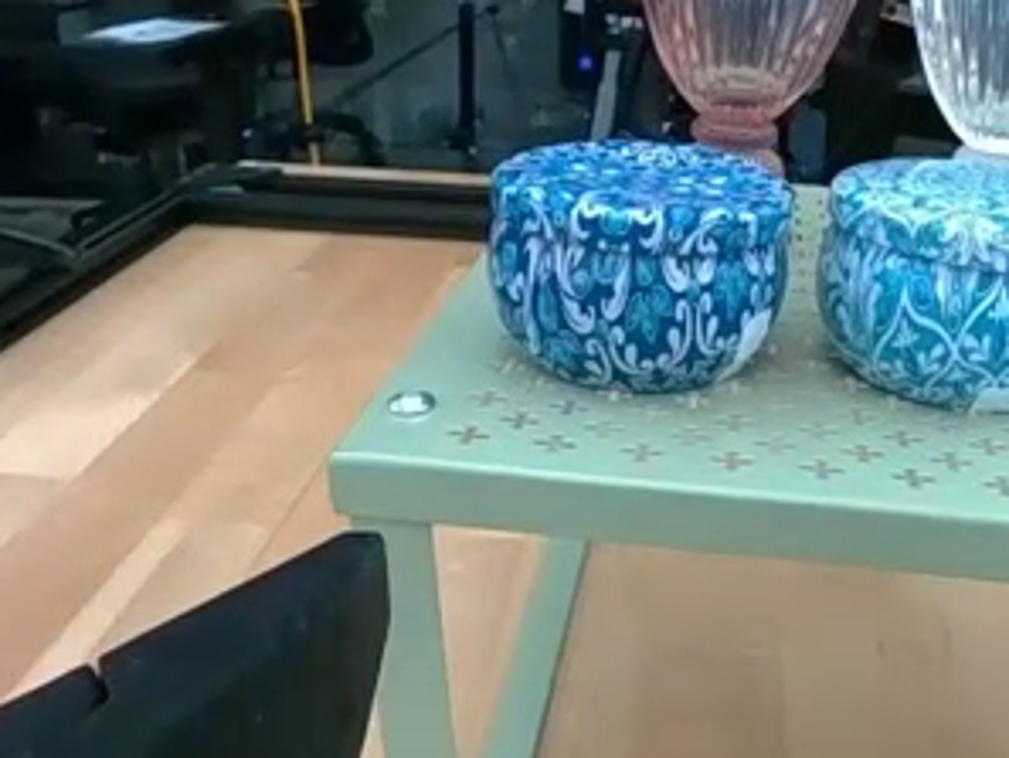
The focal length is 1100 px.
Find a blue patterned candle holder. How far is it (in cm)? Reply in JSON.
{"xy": [640, 226], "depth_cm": 20.1}
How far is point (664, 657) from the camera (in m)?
0.361
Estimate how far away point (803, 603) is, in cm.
39.3
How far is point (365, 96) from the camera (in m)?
3.223
